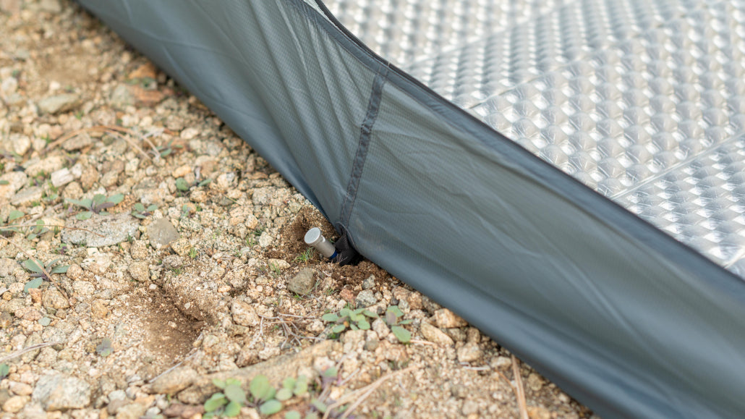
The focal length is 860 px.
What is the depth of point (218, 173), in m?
0.774
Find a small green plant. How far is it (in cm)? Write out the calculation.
Position in the image: (96, 204)
Edge pixels: (75, 216), (124, 197)
Apparent span = sqrt((124 - 75)^2 + (216 - 197)^2) = 53 px
Actual span ≈ 4.5 cm
Depth = focal length * actual span / apparent span = 860 * 4.5 / 53 = 73.0 cm
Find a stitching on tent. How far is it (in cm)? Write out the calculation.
Position in the image: (363, 147)
Edge pixels: (342, 224), (383, 71)
Apparent span = sqrt((383 - 342)^2 + (224 - 71)^2) = 158 px
Actual span ≈ 12.2 cm
Depth = focal length * actual span / apparent span = 860 * 12.2 / 158 = 66.4 cm
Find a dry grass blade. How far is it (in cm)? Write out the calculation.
Position in the image: (102, 129)
Edge pixels: (48, 144), (152, 143)
Apparent span = sqrt((152 - 48)^2 + (144 - 143)^2) = 104 px
Actual span ≈ 9.9 cm
Depth = focal length * actual span / apparent span = 860 * 9.9 / 104 = 81.9 cm
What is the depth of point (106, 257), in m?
0.708
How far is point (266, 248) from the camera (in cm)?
71.5
